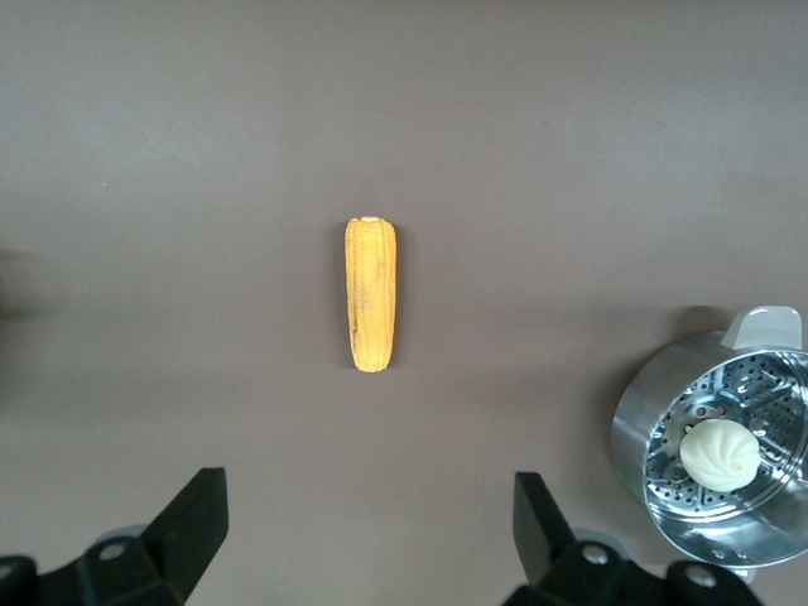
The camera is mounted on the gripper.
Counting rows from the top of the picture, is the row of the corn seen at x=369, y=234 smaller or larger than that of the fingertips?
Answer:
smaller
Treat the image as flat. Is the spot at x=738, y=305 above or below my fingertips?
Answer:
above
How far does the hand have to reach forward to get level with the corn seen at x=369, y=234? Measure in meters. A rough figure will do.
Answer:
0.31 meters
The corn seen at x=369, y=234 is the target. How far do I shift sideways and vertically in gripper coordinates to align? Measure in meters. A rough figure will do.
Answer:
left 0.02 meters; up 0.09 meters
